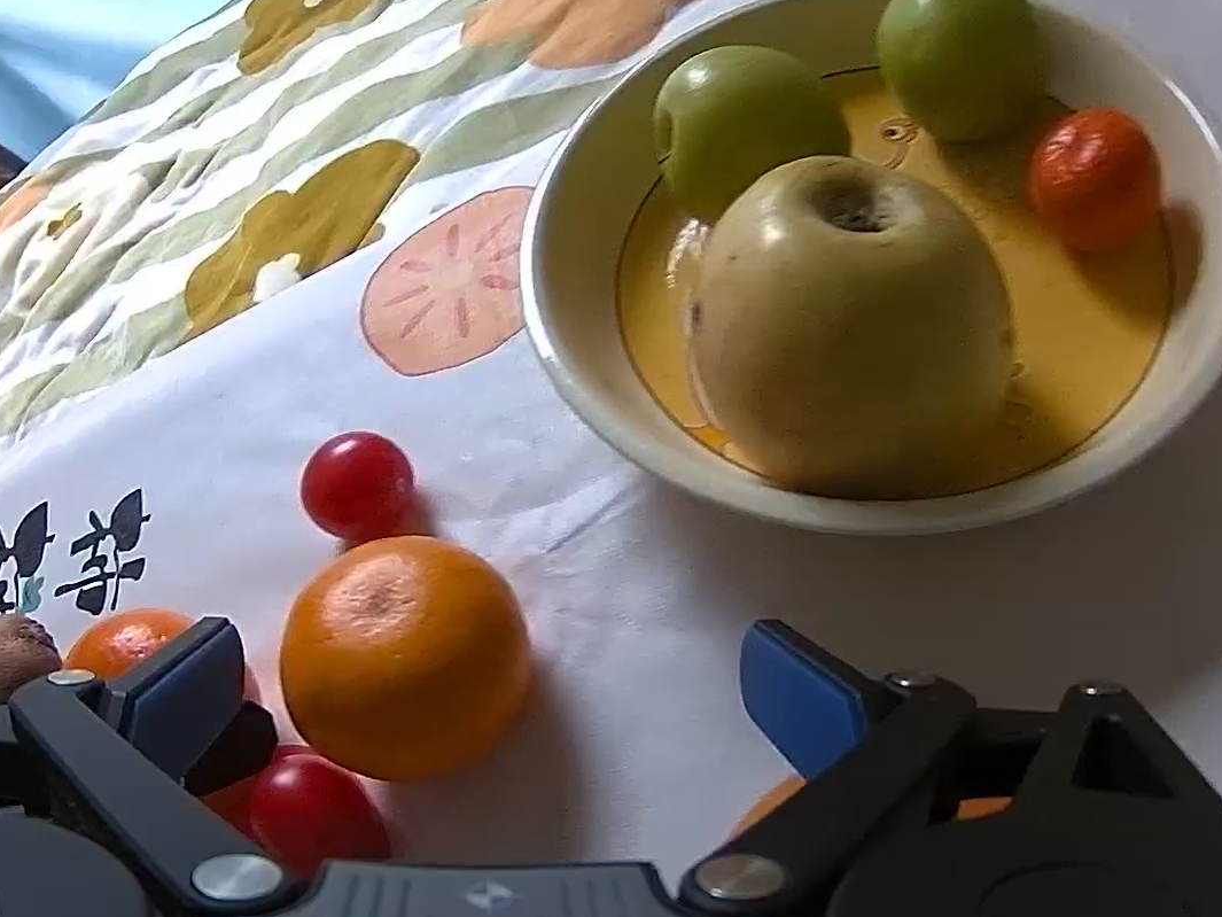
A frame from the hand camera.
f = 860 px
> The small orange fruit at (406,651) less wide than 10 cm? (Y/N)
Y
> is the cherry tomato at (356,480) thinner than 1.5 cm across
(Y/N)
N
